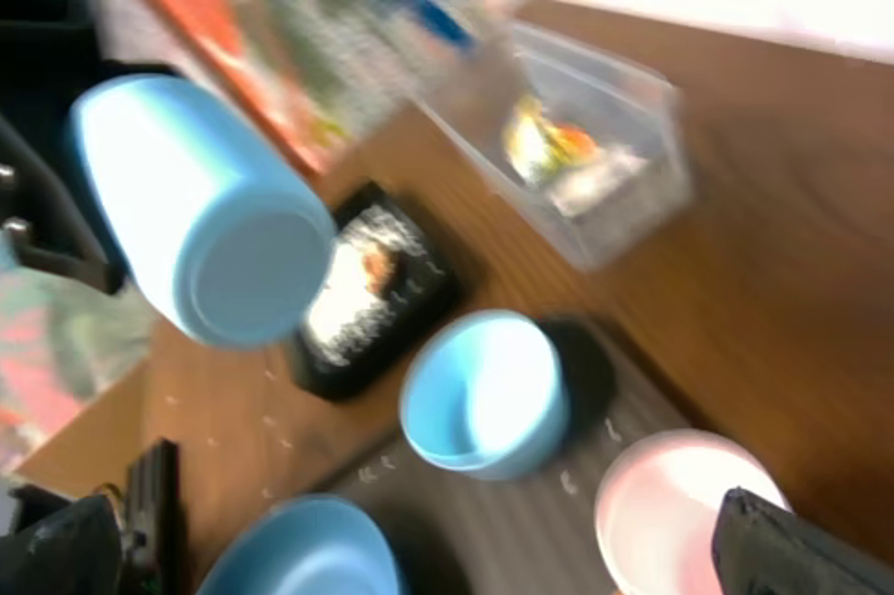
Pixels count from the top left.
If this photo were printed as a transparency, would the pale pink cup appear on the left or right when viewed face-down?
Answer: Left.
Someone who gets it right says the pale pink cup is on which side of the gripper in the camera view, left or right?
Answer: Right.
